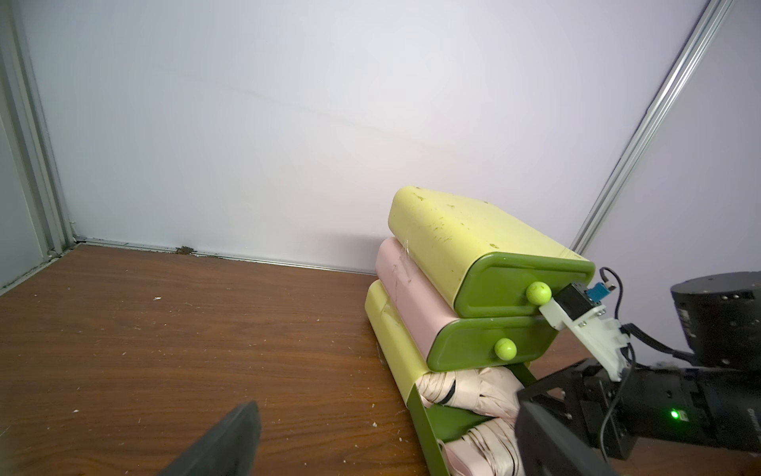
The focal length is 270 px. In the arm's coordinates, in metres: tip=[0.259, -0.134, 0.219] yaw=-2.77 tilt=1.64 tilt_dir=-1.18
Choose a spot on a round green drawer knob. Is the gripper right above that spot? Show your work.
Round green drawer knob: at (505, 349)
Going straight down, the gripper lands: below the picture
Error right in the picture ≈ 0.168 m
Error up in the picture ≈ 0.173 m
Picture right, in the arm's axes = (cos(yaw), sin(yaw)) = (cos(-2.77), sin(-2.77)) = (-0.932, -0.363)
Picture up, in the arm's axes = (-sin(yaw), cos(yaw)) = (0.363, -0.932)
Move = error right × picture right + error up × picture up = 0.168 × (-0.932, -0.363) + 0.173 × (0.363, -0.932) = (-0.094, -0.222) m
Goal = tip + move = (0.259, -0.134) + (-0.094, -0.222) = (0.165, -0.356) m
Distance to move = √((-0.094)² + (-0.222)²) = 0.241 m
Lined up (within 0.02 m)? 0.241 ≥ 0.02, so no
